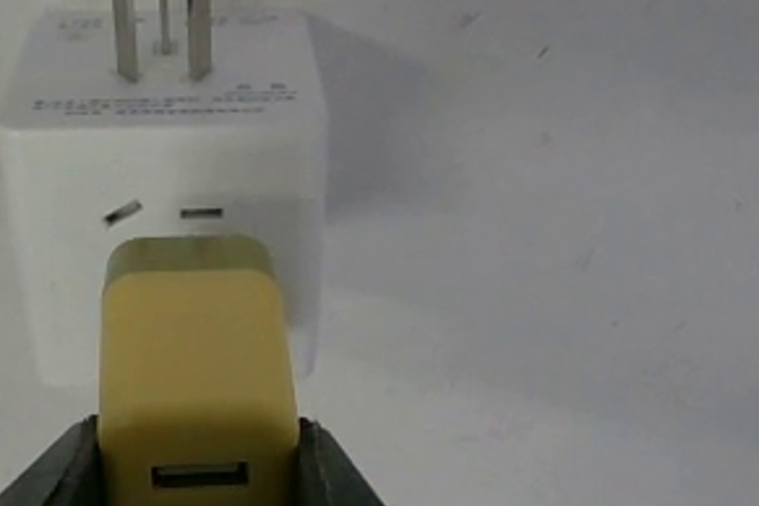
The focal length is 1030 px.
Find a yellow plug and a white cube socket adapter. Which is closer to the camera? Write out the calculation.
Yellow plug: at (196, 361), depth ≈ 14.4 cm
White cube socket adapter: at (149, 126), depth ≈ 17.4 cm
Depths: 14.4 < 17.4
Closer: yellow plug
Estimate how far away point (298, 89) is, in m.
0.187
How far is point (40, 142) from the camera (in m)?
0.174
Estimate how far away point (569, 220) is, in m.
0.256
